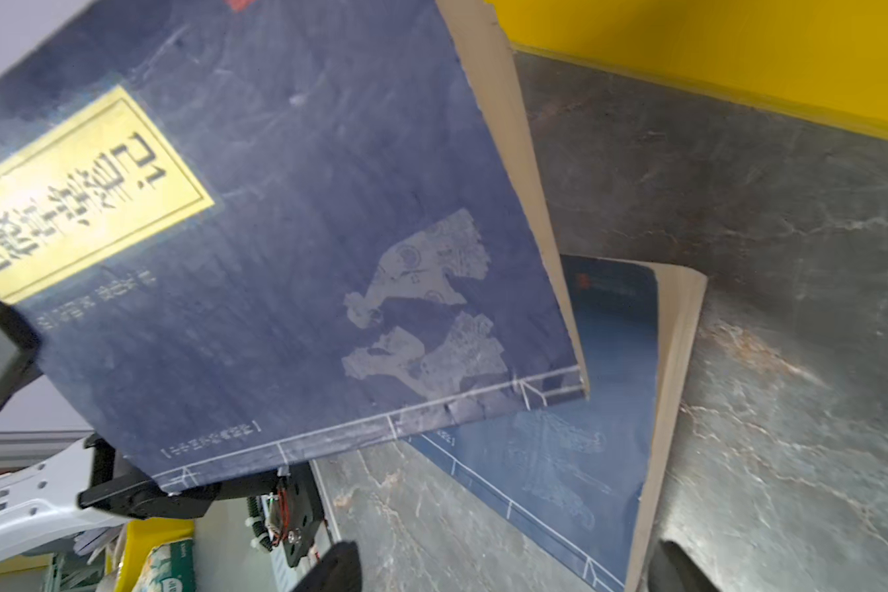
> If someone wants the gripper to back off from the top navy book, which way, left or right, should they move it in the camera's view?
Right
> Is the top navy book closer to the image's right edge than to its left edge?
No
